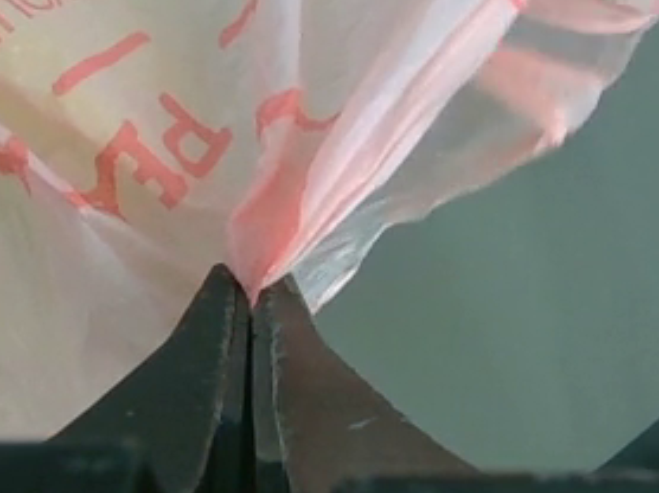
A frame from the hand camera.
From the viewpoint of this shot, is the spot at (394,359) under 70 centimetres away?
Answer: Yes
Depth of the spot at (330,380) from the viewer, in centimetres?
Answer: 9.8 centimetres
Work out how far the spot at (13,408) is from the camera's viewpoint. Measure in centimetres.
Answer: 28.1 centimetres
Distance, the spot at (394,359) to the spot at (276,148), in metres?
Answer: 0.276 metres
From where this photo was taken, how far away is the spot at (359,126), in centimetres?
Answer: 14.7 centimetres
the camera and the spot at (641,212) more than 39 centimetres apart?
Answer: Yes
